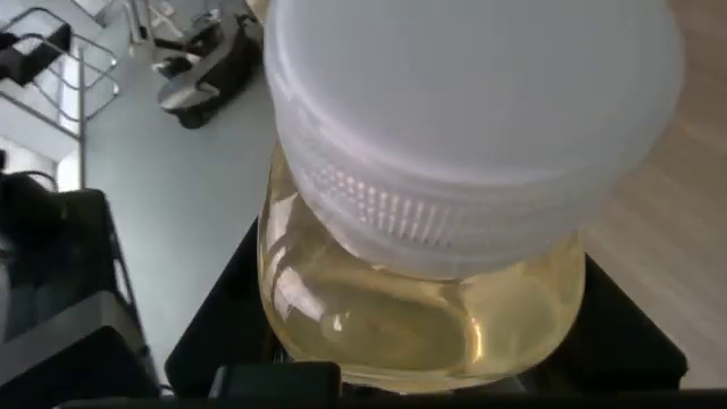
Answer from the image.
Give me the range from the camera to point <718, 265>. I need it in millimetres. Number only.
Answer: 293
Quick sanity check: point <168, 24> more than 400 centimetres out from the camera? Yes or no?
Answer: no
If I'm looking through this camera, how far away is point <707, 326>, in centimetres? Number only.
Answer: 27.8
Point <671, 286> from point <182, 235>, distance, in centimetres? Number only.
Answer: 172.4
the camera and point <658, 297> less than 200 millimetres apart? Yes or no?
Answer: no
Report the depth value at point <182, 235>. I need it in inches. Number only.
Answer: 65.5
